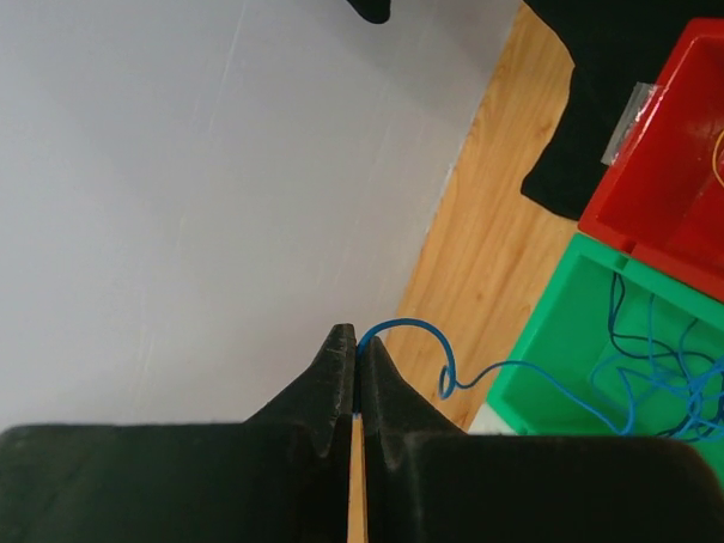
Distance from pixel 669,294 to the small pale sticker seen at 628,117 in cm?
10.0 cm

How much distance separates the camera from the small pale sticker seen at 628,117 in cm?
27.9 cm

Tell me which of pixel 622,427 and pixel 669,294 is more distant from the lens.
pixel 622,427

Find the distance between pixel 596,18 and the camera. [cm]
29.1 cm

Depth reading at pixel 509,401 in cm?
31.7 cm

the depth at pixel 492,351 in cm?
43.4 cm

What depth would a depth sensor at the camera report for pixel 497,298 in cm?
43.8 cm

